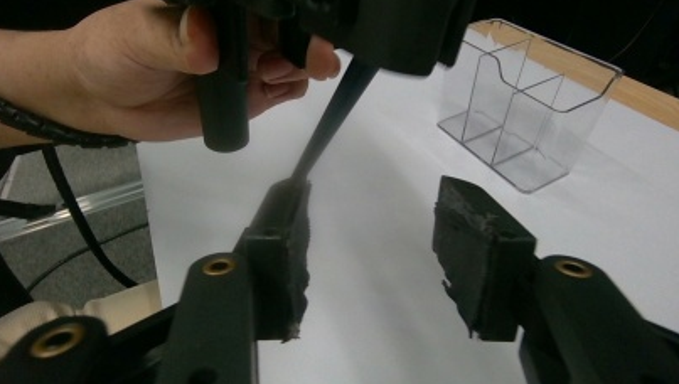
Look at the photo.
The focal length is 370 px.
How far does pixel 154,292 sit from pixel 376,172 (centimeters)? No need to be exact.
24 centimetres
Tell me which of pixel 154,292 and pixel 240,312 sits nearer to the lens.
Pixel 240,312
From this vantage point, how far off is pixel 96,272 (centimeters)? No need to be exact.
107 centimetres
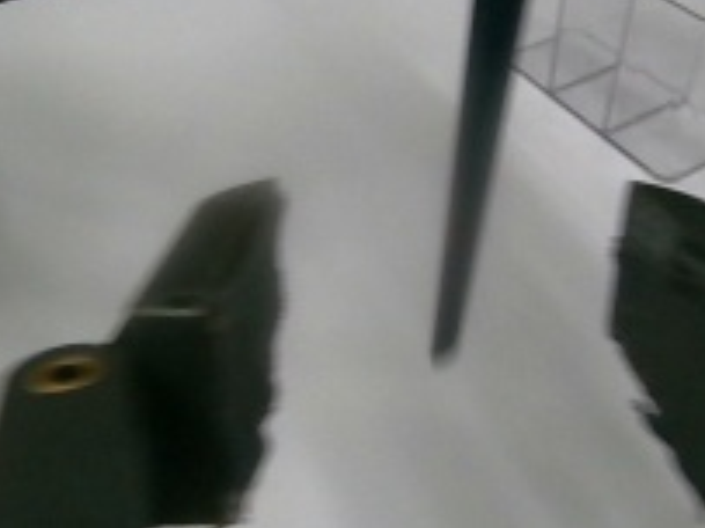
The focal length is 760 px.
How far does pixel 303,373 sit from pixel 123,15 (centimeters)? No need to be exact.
30 centimetres
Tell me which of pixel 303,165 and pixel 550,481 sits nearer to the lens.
Pixel 550,481
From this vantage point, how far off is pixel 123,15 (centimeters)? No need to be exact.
48 centimetres
